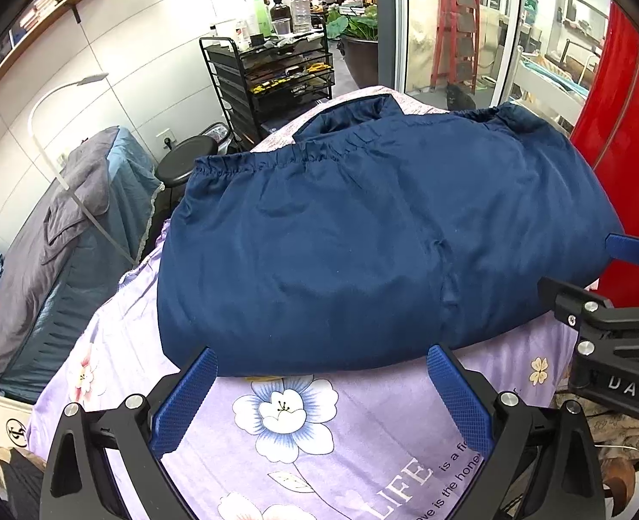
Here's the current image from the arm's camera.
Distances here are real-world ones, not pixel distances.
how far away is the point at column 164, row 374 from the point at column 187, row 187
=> Around 0.278 metres, point to point.
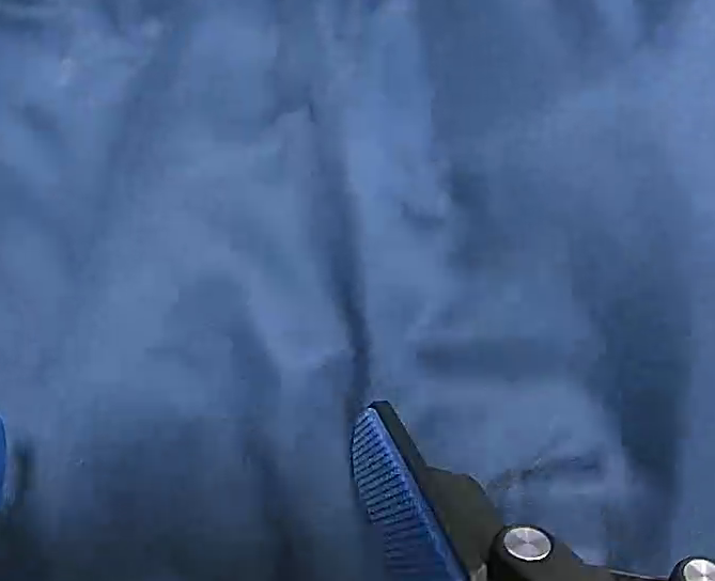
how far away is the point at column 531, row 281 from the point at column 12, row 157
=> Around 0.130 metres, point to point.
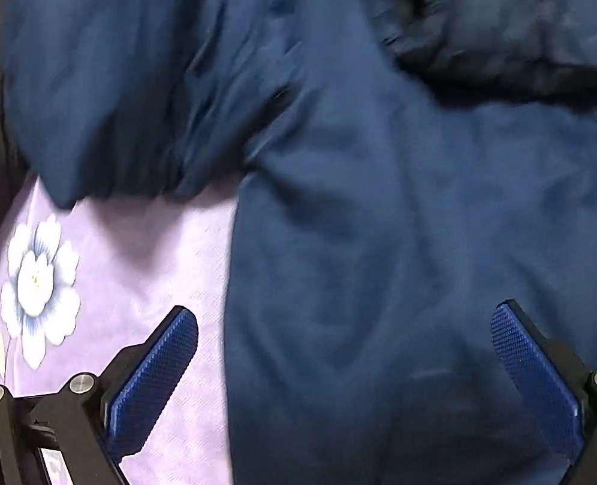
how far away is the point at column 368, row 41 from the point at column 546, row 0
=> Around 0.118 metres, point to point.
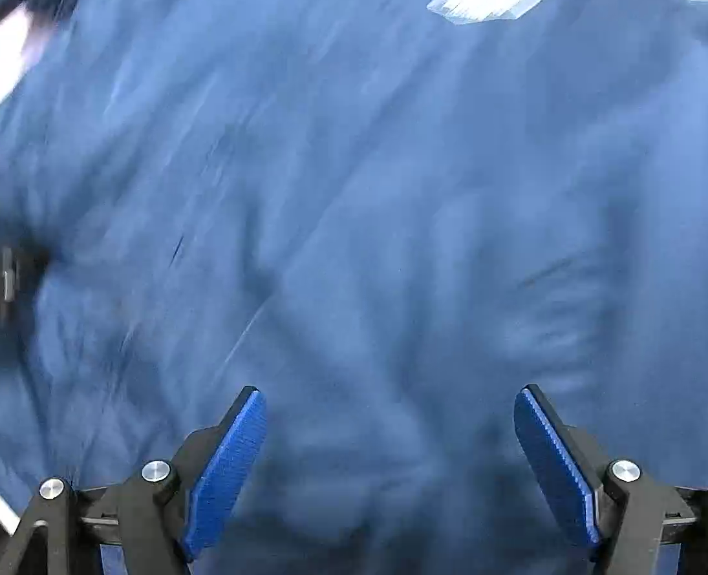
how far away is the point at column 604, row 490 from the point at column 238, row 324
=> Around 0.145 metres, point to point.
